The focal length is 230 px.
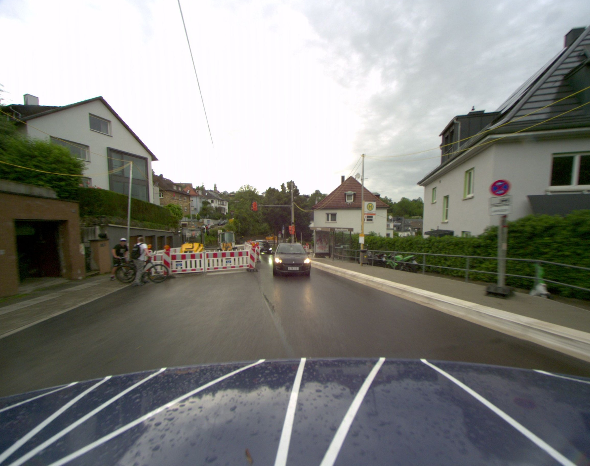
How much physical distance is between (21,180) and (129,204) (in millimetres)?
4588

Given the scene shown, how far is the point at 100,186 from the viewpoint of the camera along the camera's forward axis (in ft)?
72.5

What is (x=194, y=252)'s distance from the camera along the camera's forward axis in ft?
43.0

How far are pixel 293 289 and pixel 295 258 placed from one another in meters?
2.53

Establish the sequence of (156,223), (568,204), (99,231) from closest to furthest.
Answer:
(568,204) → (99,231) → (156,223)

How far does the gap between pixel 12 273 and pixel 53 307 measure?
1.99 m

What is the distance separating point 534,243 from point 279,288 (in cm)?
843

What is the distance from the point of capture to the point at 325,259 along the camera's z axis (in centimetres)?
1979

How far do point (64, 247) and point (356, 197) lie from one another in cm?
3045

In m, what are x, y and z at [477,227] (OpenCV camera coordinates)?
(8.11, -0.23, 10.03)

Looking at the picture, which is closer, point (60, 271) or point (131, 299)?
point (131, 299)

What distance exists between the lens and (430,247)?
450 inches

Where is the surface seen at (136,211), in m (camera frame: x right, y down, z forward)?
(-10.97, -1.44, 16.88)

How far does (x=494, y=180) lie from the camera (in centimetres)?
882

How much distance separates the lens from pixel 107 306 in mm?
6595

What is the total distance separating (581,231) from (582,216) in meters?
0.43

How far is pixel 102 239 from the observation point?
12.0 meters

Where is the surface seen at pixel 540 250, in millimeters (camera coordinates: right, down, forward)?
(7719, 553, 6971)

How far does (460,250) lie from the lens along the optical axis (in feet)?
31.6

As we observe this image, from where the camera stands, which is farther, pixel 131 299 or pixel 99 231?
pixel 99 231

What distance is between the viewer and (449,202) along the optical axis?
14.3 meters

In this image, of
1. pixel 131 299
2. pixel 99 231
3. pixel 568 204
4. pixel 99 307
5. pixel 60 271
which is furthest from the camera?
pixel 99 231

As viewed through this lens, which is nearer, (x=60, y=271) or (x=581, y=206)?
(x=581, y=206)
